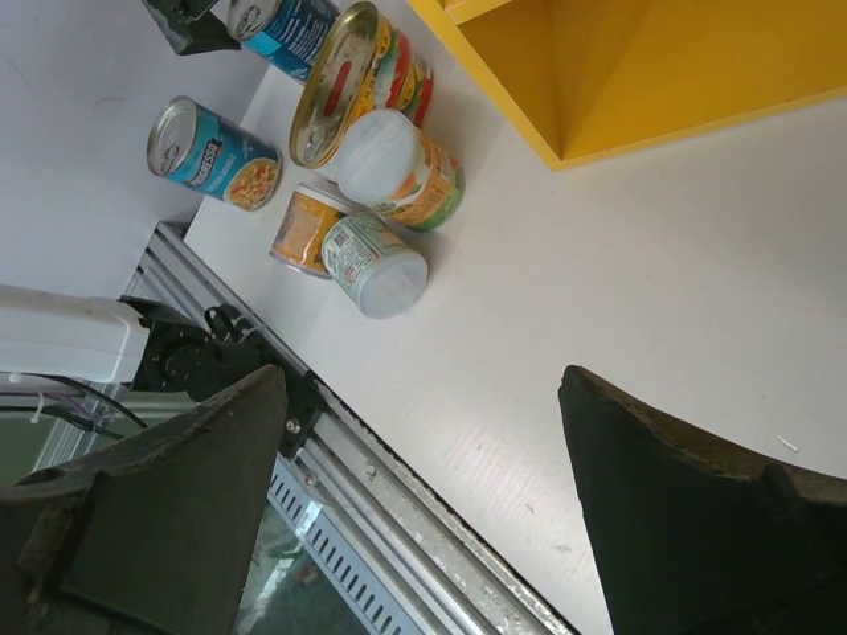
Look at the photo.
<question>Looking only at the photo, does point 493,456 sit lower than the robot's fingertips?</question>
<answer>yes</answer>
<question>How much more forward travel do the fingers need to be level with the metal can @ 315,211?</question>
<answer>11.1 in</answer>
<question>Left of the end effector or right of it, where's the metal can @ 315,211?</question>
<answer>left</answer>
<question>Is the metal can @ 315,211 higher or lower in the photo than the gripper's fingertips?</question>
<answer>higher</answer>
